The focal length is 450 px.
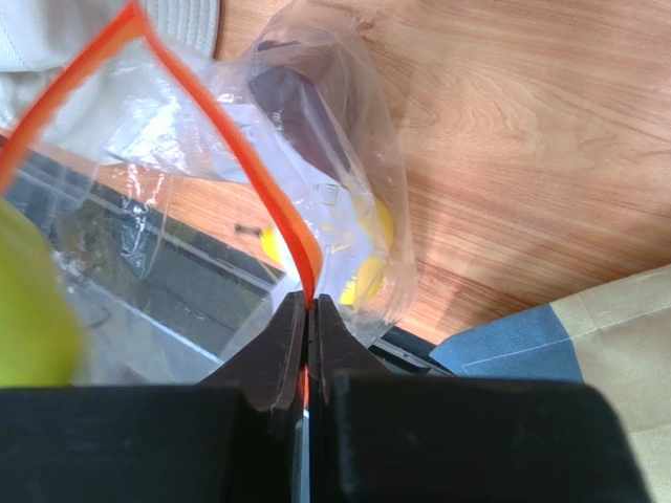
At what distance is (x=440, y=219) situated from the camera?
302 mm

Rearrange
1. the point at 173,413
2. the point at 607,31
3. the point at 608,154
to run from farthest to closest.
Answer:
1. the point at 608,154
2. the point at 607,31
3. the point at 173,413

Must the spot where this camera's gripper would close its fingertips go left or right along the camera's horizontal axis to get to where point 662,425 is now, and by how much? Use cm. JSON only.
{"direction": "right", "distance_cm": 14.3}

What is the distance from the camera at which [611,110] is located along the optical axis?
0.757 ft

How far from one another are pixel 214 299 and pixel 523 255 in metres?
0.290

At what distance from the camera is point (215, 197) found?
39.2cm

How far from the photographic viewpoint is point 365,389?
0.113 ft

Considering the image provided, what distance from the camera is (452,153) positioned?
0.277 metres

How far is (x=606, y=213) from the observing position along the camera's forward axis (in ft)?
0.836

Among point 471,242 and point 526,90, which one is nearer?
point 526,90

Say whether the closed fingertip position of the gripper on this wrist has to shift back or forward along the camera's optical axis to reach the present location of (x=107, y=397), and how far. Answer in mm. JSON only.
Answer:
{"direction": "back", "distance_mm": 116}

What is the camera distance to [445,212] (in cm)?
29.8

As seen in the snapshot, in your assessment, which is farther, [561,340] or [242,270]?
[242,270]

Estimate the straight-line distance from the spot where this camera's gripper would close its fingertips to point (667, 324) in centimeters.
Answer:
16.3

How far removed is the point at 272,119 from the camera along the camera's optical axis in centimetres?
20.2

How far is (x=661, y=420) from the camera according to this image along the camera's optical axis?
7.60 inches

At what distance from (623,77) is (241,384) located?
0.236m

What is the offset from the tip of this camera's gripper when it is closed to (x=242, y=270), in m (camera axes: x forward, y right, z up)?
(0.268, -0.076, -0.001)

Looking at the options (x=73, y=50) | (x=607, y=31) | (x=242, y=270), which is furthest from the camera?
(x=242, y=270)

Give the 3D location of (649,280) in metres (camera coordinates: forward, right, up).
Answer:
(0.218, 0.145, -0.013)

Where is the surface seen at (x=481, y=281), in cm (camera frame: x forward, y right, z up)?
(31.0, 9.8, -2.0)

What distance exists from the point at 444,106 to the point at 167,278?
331 millimetres

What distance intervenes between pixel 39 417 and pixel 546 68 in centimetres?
26.2

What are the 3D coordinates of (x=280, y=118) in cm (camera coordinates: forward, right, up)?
(20.2, -2.5, 6.0)

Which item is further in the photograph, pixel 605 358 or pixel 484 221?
pixel 484 221

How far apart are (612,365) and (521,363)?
46 mm

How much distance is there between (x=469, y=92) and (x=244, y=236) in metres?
0.222
